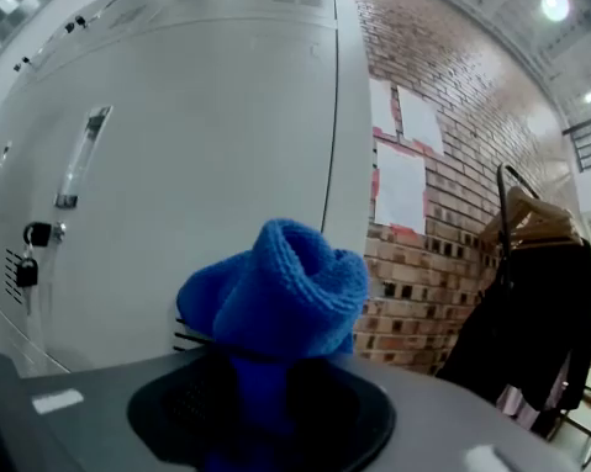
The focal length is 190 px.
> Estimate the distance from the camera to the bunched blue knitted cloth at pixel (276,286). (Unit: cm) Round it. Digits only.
5
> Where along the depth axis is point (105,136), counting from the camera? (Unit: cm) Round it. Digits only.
10
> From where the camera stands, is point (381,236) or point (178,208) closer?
point (178,208)
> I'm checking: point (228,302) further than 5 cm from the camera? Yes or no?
Yes
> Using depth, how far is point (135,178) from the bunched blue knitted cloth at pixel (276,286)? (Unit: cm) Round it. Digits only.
14
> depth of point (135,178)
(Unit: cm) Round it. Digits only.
11
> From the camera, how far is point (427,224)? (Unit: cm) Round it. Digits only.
63
